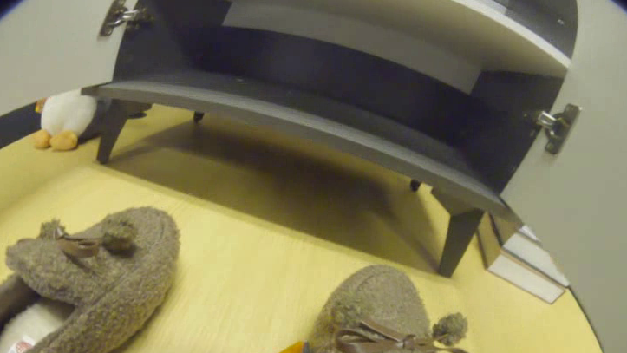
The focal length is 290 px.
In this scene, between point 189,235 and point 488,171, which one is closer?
point 189,235

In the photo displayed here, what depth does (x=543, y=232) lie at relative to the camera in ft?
0.512

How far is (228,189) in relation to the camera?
0.322 meters

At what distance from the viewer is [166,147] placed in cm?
38.6

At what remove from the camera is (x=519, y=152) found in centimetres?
22.9

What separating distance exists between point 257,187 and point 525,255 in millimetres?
394

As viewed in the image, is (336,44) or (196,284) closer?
(196,284)

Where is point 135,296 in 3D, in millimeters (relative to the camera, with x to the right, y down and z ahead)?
(-97, 66, 112)

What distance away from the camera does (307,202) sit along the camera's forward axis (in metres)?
0.349

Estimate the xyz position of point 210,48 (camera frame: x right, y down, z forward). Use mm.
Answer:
(-194, -296, 461)

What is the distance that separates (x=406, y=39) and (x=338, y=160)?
11.88 inches

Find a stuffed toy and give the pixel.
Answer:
[62, 118]

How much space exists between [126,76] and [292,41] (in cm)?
30.5

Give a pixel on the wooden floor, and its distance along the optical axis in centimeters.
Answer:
(244, 238), 25.0 centimeters

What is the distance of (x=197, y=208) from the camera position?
27.0 cm

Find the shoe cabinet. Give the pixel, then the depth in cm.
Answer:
(366, 81), 47.5 cm

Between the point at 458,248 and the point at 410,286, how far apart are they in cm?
15.5

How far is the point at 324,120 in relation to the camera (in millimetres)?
264

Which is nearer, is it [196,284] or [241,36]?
[196,284]

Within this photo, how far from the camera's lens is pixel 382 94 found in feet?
1.567
